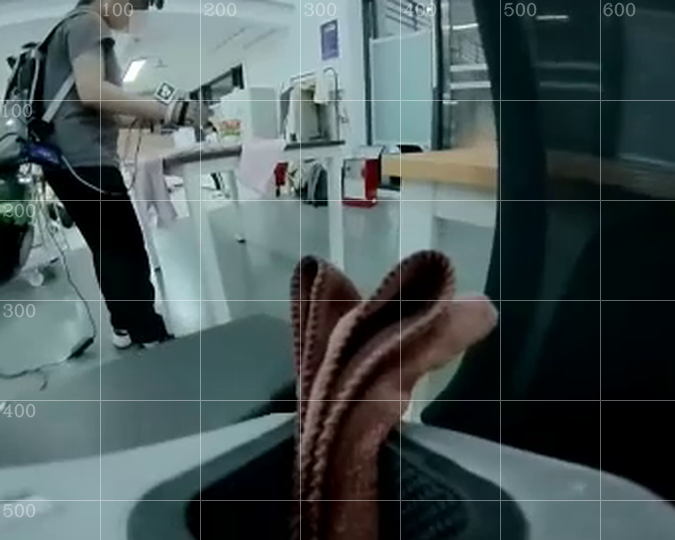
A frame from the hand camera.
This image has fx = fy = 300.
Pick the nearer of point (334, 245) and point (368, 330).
point (368, 330)
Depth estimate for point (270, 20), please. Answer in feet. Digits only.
10.1
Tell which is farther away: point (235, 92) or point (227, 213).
point (235, 92)
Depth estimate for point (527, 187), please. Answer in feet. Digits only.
0.7
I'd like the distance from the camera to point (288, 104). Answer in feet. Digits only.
10.7
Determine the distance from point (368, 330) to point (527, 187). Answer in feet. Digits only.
0.6
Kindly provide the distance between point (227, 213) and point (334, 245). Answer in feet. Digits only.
6.8
